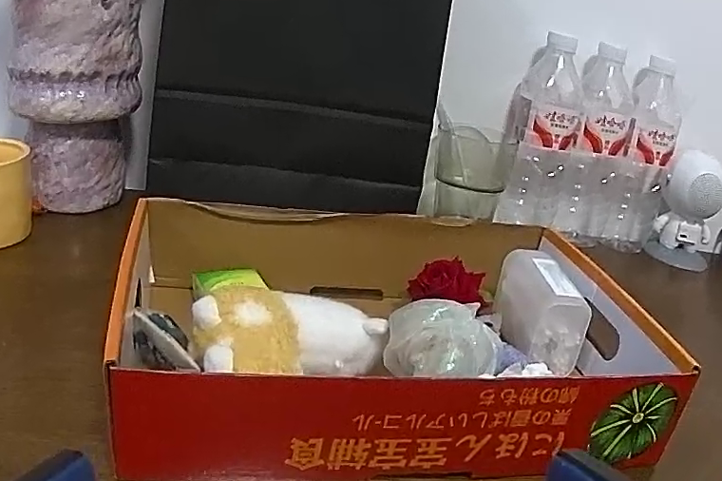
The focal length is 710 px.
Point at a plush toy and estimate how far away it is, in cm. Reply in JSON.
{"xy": [289, 336], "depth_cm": 40.0}
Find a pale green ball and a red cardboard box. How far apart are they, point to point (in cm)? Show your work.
Pale green ball: pixel (441, 350), depth: about 38.7 cm
Red cardboard box: pixel (403, 435), depth: about 34.8 cm
Offset in the image plane: about 4.6 cm
Depth offset = 38.7 - 34.8 = 3.9 cm
Straight-line distance = sqrt(offset in the image plane^2 + depth offset^2) = sqrt(4.6^2 + 3.9^2) = 6.0 cm
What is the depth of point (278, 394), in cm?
32.4
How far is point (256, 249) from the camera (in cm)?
53.4
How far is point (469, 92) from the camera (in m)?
0.733
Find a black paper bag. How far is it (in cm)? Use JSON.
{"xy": [308, 55], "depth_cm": 60.1}
